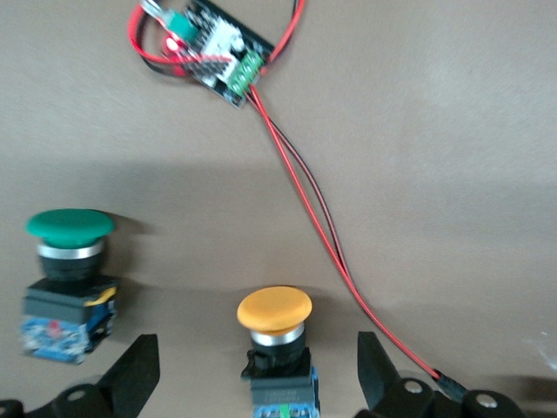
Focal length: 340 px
To check whether a tray fits between them, you run a ruler from the yellow button located at column 276, row 349 toward the green button located at column 69, row 282. Which way in the picture does it point, left or right?
=> Left
Split the photo with one vertical cut so the green button located at column 69, row 282 and the yellow button located at column 276, row 349 land in different parts: is the green button located at column 69, row 282 in the left or right part?
=> Left
If you index the photo as a matrix with rows counted from the top, does the green button located at column 69, row 282 sit in a later row than the yellow button located at column 276, row 349?
=> No
